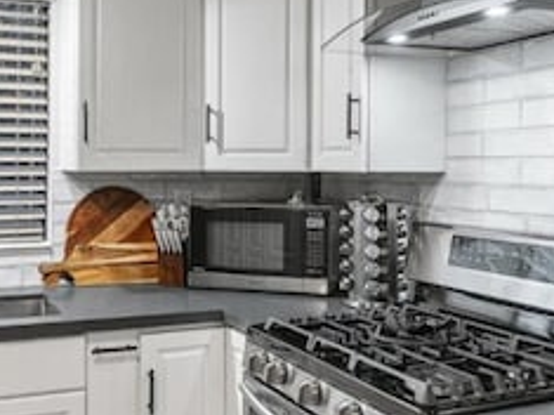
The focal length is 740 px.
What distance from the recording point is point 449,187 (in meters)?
2.52

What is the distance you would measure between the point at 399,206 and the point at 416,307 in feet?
1.21

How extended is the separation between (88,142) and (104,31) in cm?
40

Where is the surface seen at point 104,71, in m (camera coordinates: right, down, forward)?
(-0.62, -0.49, 2.57)

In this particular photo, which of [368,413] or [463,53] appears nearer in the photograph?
[368,413]

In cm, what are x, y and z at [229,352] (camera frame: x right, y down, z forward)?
(-16, 45, 235)

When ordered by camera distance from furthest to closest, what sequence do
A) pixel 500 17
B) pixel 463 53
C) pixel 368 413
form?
pixel 463 53, pixel 500 17, pixel 368 413

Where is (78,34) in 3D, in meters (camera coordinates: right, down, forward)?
(-0.70, -0.61, 2.53)

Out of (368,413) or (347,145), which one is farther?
(347,145)

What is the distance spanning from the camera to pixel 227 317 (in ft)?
7.61

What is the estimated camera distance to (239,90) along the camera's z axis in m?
2.68

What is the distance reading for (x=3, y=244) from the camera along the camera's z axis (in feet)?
9.01

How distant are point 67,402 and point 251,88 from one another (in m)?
1.24

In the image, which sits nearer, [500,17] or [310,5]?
[500,17]

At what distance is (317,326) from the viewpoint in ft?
6.55

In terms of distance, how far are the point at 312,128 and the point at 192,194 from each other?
65 centimetres

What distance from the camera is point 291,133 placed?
8.70 feet

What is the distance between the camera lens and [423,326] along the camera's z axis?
6.58 feet

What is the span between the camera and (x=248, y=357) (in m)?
2.05

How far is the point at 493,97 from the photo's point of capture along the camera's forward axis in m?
2.31

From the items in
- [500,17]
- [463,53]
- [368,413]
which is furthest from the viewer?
[463,53]

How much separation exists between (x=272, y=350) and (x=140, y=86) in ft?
3.84

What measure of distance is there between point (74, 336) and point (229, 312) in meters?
0.48
